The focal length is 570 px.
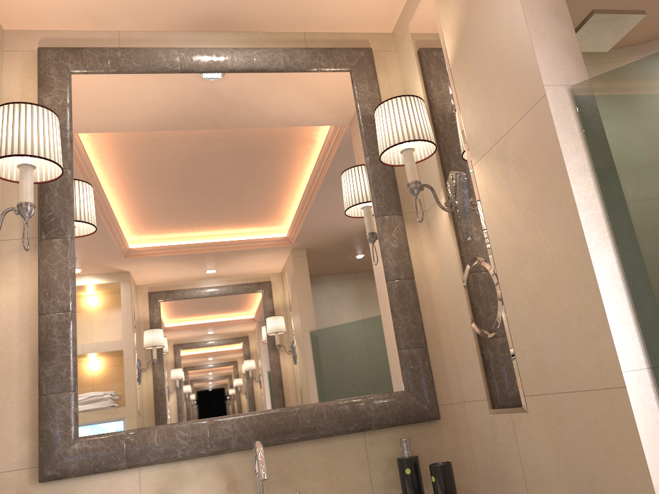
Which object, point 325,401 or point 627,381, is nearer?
point 627,381

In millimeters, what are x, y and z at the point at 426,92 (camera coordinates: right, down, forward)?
(321, -509, 1877)

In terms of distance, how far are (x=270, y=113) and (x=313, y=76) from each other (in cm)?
22

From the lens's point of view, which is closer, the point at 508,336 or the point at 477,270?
the point at 508,336

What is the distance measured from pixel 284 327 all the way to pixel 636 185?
3.61m

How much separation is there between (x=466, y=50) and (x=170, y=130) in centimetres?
95

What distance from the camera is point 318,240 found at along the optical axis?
6.02ft

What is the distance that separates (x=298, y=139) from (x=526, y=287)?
913 millimetres

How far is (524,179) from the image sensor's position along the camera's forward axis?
4.52 feet

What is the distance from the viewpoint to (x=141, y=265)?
1.70 meters

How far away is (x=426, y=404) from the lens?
1724 mm

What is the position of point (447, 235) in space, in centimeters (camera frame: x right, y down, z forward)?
(38, -4, 182)

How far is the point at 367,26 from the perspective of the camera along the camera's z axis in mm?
2098

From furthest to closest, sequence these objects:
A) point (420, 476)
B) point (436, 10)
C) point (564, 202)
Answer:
point (436, 10), point (420, 476), point (564, 202)

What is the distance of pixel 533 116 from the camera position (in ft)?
4.34

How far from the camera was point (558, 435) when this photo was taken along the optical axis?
1.32m

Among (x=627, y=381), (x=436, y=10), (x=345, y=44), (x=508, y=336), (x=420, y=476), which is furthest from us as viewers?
(x=345, y=44)

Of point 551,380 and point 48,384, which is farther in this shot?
point 48,384

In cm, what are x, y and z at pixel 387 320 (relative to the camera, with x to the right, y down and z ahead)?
(18, 23, 180)

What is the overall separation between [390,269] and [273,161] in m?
0.53

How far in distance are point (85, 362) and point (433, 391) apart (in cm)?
102

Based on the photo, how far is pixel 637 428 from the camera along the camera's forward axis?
108 centimetres

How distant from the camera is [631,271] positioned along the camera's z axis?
12.0 ft
